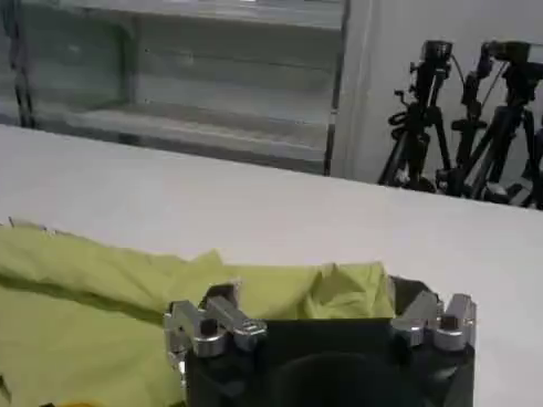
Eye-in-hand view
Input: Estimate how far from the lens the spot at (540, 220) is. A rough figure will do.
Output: 0.51 m.
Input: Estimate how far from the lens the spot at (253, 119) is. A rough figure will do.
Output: 1.41 m.
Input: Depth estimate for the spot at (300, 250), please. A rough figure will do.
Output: 0.39 m.
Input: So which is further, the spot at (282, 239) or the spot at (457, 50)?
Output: The spot at (457, 50).
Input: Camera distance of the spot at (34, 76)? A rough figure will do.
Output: 1.19 m.
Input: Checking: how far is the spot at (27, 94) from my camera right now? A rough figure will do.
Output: 1.19 m.
